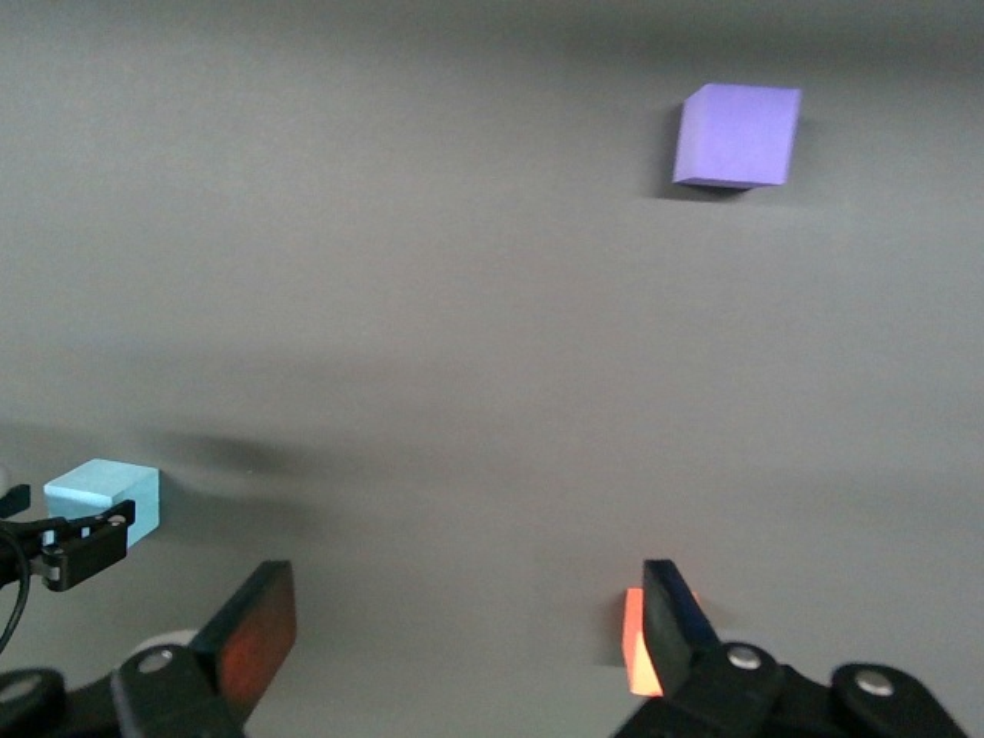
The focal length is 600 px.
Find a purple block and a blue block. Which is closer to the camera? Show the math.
Purple block: at (735, 126), depth ≈ 39.4 cm
Blue block: at (83, 492), depth ≈ 49.4 cm
Compare the depths: 39.4 < 49.4
Closer: purple block
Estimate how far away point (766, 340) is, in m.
0.481
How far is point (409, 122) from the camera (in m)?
0.460
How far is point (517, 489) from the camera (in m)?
0.528
